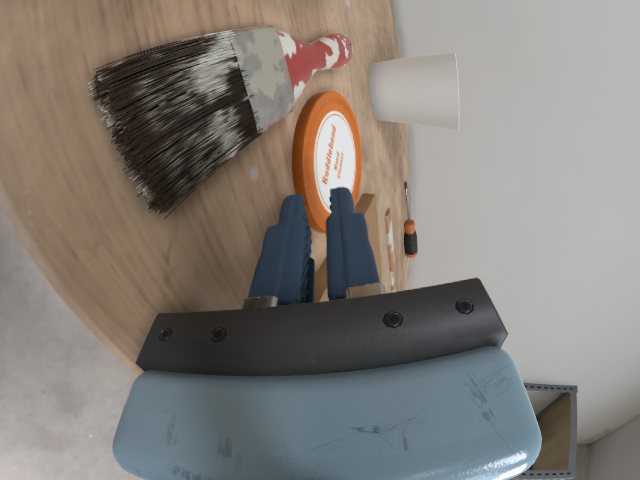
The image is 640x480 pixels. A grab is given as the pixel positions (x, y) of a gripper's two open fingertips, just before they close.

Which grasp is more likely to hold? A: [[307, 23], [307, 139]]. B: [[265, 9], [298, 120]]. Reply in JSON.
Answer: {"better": "B", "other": "off_balance"}

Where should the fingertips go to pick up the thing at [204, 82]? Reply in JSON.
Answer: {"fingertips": [[267, 17], [293, 115]]}

